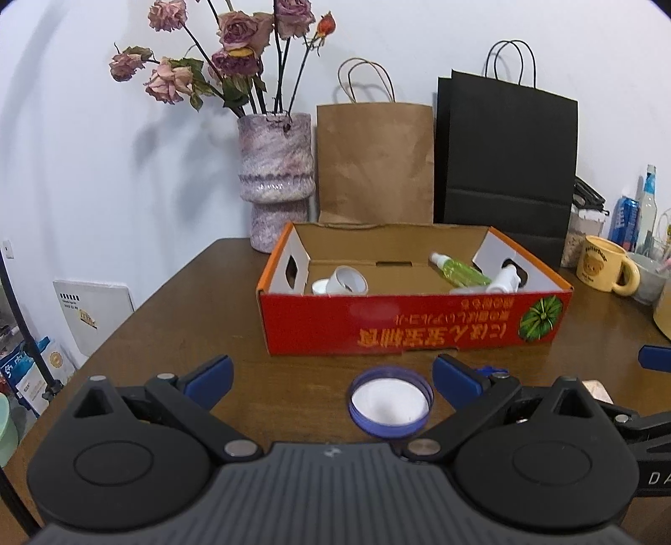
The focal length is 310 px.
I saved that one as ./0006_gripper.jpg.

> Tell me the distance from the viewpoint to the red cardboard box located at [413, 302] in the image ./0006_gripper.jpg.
265 mm.
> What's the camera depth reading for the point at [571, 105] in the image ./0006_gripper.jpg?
360 mm.
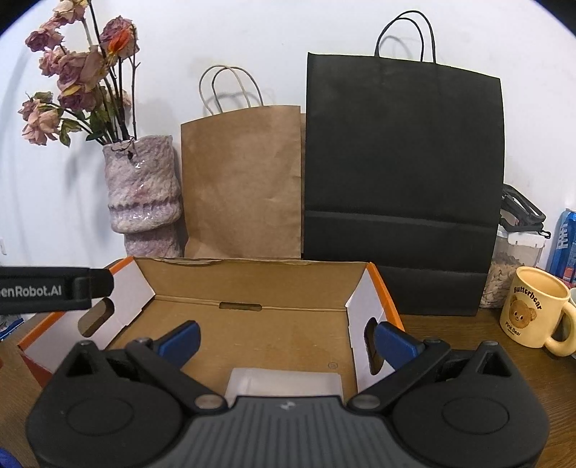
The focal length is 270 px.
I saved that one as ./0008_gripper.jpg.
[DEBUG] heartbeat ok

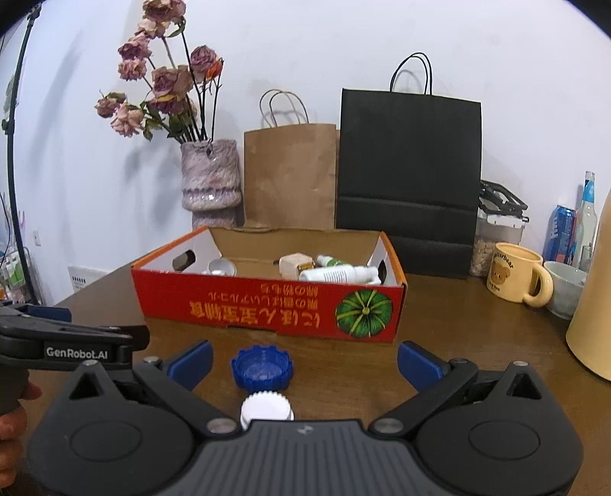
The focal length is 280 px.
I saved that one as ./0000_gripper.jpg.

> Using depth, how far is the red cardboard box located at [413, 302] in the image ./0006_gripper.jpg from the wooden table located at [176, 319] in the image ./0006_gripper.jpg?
278 mm.
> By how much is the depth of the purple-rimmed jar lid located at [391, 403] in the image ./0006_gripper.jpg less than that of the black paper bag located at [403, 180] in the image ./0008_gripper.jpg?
39 mm.
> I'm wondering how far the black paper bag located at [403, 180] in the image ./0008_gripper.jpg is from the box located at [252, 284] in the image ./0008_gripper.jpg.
223 mm.
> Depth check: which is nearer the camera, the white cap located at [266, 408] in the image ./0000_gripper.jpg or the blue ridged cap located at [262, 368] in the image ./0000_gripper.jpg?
The white cap.
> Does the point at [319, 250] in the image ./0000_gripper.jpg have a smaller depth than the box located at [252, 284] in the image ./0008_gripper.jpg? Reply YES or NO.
NO.
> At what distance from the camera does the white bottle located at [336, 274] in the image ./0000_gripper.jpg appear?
302 mm.
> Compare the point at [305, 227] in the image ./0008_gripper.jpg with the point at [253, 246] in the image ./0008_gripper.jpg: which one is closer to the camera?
The point at [305, 227] in the image ./0008_gripper.jpg.
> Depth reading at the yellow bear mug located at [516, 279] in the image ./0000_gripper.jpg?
364 mm.
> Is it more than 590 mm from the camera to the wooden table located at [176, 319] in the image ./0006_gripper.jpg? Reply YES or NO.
NO.
